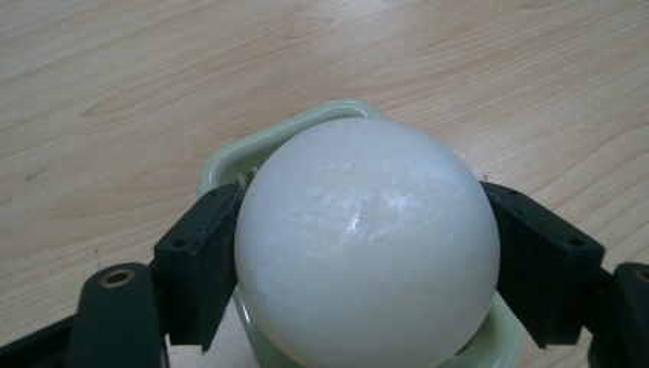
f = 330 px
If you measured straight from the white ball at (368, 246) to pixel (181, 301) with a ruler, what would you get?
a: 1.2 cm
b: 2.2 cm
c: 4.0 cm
c
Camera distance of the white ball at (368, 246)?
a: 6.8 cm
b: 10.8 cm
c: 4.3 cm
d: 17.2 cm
a
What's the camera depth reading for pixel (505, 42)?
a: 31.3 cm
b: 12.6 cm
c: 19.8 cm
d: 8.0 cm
c
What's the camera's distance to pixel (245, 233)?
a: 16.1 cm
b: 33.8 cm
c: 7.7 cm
c
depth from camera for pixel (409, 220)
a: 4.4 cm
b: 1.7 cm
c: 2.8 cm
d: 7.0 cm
d
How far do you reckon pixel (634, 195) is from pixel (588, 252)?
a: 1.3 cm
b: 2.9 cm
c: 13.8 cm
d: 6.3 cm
c
